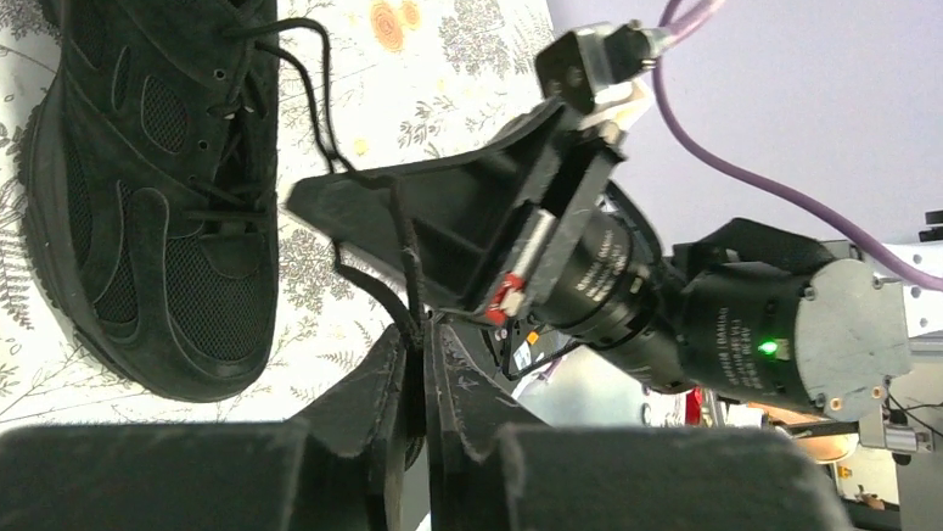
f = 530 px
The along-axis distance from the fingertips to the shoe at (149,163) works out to 3.6in.
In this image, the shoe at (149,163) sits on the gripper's left.
